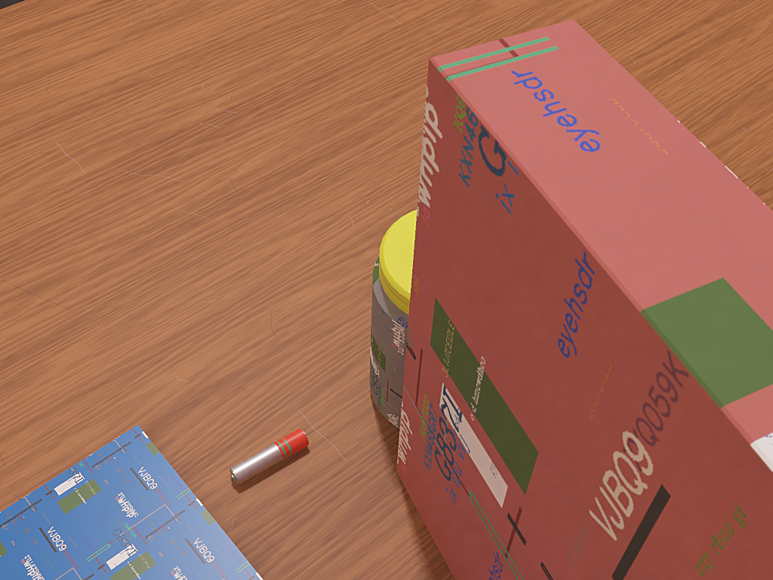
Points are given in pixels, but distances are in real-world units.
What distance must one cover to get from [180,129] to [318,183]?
11.7 cm

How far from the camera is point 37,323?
55.7 cm

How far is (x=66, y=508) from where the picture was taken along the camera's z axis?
1.541 feet

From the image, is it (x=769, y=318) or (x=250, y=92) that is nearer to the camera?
(x=769, y=318)

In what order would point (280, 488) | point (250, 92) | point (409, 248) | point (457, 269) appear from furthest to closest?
point (250, 92) → point (280, 488) → point (409, 248) → point (457, 269)

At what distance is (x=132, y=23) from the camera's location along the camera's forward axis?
2.491 feet

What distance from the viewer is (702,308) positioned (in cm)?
22.8

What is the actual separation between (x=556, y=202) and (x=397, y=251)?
0.654ft

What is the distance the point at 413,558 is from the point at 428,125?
24.9 cm

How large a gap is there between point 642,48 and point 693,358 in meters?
0.597

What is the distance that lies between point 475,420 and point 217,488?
0.617 feet

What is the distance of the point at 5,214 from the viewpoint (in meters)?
0.614

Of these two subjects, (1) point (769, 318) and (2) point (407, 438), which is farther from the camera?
(2) point (407, 438)

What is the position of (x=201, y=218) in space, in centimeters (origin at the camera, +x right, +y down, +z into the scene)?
(-12.5, -4.8, 61.8)

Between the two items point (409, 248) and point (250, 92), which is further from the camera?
point (250, 92)

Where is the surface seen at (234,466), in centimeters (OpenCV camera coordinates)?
(-8.1, 9.4, 48.8)

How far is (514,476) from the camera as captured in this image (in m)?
0.341

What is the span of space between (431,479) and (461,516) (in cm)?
3.0

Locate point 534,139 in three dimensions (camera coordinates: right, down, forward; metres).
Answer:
(0.043, -0.044, 0.268)

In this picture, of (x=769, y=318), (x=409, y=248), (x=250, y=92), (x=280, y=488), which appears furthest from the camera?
(x=250, y=92)

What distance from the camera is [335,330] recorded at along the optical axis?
56.0 cm

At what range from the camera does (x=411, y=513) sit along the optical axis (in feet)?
1.587

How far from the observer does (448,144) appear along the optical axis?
30.0 centimetres
